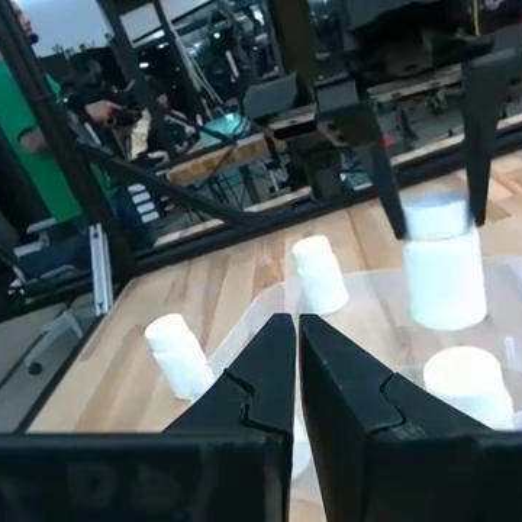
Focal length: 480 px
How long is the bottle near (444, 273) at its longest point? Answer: Somewhere around 3.0 in.
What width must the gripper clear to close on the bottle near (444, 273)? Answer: 1.6 in wide.
